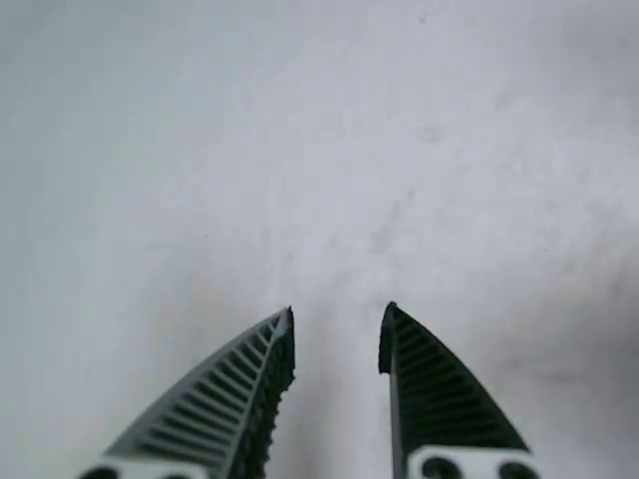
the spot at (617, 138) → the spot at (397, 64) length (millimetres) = 107
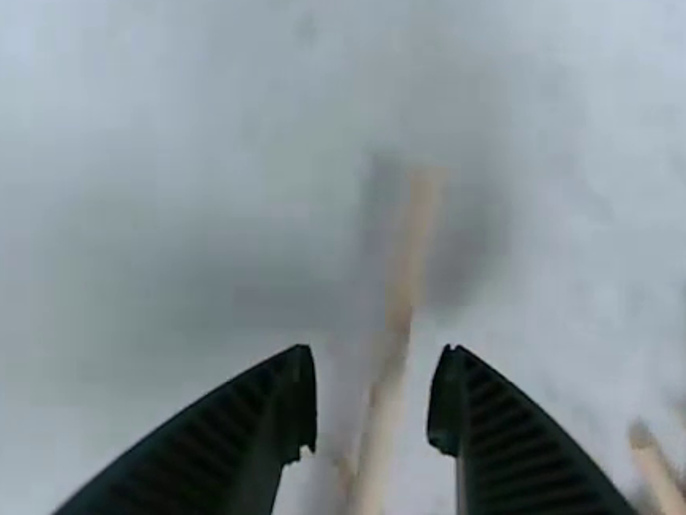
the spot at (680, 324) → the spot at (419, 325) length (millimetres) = 53
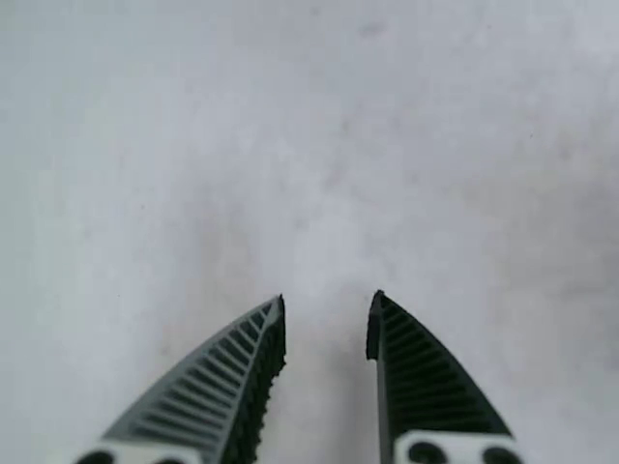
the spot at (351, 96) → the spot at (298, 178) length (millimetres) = 35
